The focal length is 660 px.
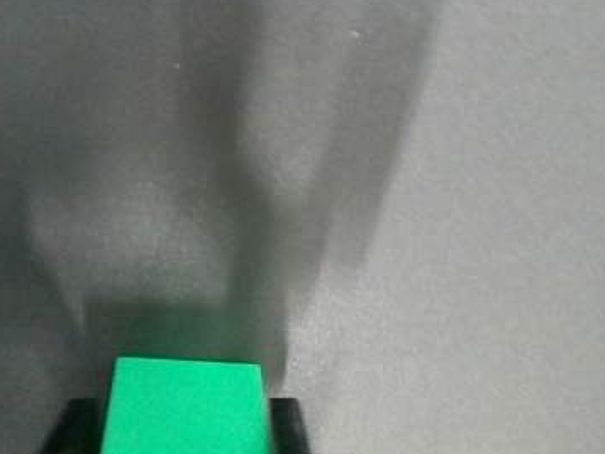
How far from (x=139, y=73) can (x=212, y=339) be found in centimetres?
6.6

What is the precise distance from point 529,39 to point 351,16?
0.04 metres

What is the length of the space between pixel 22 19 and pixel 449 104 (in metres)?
0.08

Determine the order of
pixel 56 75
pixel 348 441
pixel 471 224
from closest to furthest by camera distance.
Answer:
pixel 56 75, pixel 471 224, pixel 348 441

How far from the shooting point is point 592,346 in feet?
0.57

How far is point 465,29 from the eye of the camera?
0.418 ft

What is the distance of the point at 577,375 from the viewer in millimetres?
178

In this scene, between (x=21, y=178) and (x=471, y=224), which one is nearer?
(x=21, y=178)

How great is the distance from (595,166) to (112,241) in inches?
4.11

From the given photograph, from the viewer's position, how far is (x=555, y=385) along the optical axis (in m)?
0.18

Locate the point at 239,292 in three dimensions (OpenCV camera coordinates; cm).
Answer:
(-1.5, 1.5, 15.0)

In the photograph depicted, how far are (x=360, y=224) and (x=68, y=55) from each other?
7.0cm

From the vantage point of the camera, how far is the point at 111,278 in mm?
143

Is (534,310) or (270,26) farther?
(534,310)

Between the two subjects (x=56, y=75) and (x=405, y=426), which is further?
(x=405, y=426)

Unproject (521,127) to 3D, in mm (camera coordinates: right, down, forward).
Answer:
(44, -20, 140)

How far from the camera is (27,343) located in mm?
149

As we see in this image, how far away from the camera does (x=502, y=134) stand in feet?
0.46

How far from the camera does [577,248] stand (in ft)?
0.52

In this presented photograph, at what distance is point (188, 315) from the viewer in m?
0.15

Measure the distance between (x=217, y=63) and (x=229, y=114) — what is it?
10 mm

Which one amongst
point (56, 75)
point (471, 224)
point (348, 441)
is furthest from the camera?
point (348, 441)

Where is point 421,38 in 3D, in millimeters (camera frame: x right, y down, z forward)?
(22, -36, 127)
